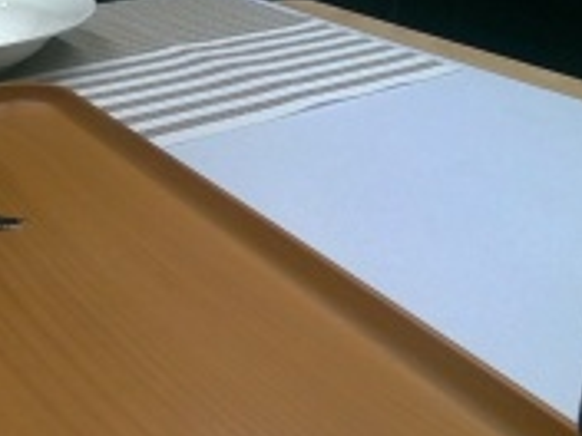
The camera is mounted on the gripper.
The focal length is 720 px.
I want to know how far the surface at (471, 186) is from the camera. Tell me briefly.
The depth is 36.1 cm.
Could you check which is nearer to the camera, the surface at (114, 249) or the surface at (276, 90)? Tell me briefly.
The surface at (114, 249).
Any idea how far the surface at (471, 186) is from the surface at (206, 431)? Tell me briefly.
Somewhere around 20.8 cm.
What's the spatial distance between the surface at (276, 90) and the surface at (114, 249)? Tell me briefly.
Roughly 21.3 cm.
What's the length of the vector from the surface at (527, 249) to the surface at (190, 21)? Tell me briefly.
My estimate is 36.8 cm.
